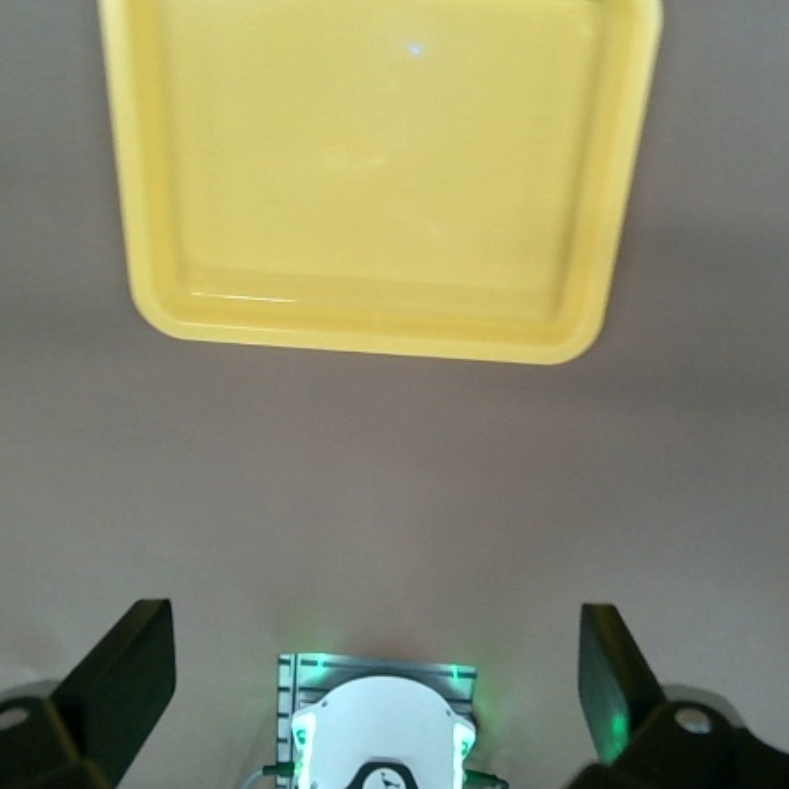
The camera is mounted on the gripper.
jaw tip to the yellow tray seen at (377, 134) distance:
37.4 centimeters
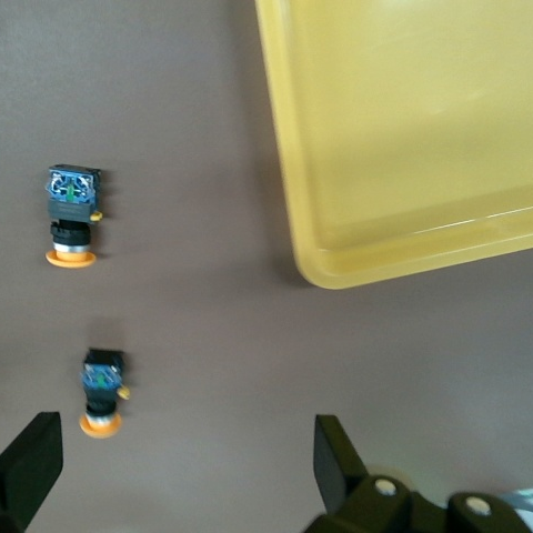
jaw tip to the yellow tray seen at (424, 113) distance:
31.4 centimeters
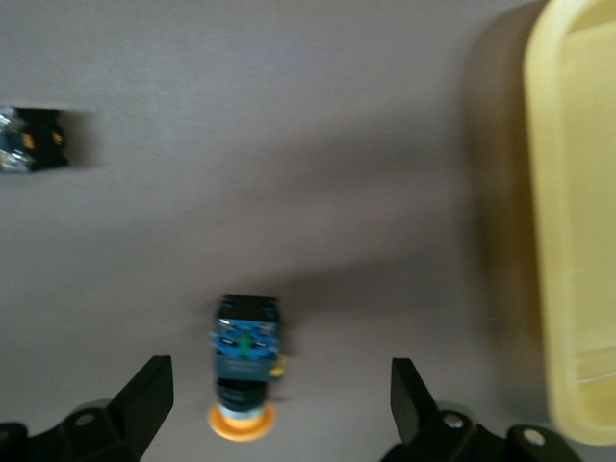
jaw tip to the yellow tray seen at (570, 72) distance:
20.5 centimeters
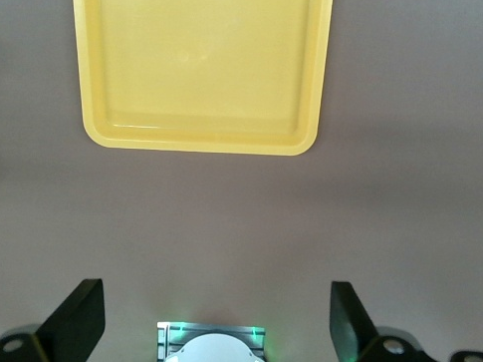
jaw tip to the yellow tray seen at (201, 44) distance:
43.3 centimeters
